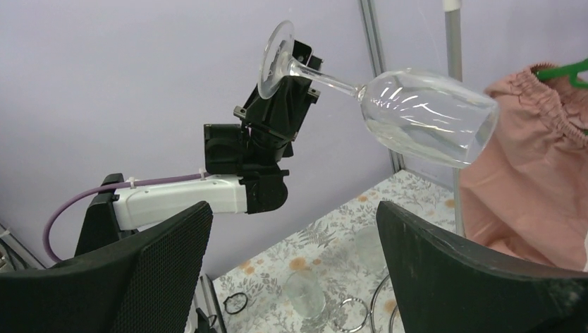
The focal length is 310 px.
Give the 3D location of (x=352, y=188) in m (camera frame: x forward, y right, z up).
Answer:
(1.041, 0.201, -0.076)

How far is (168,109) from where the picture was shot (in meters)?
0.728

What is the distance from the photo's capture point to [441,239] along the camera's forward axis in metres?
0.093

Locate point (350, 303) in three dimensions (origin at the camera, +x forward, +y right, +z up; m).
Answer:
(0.667, 0.124, -0.301)

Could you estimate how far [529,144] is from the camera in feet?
1.414

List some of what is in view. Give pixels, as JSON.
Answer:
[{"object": "wine glass rack", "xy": [357, 315]}]

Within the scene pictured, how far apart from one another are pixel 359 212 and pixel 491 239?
1.205 ft

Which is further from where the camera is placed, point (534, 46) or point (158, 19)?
point (158, 19)

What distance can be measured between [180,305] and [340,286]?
664 millimetres

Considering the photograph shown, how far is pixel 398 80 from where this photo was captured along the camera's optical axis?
0.240 m

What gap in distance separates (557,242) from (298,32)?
70.5 centimetres

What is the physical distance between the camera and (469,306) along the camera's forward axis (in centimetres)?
7.0

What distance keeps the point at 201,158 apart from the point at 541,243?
736 millimetres

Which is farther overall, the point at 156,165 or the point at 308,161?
the point at 308,161

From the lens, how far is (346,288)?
703mm

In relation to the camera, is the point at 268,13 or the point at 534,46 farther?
the point at 268,13

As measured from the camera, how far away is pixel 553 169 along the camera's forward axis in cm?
41.9

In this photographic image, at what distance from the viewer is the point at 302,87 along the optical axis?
0.366 metres
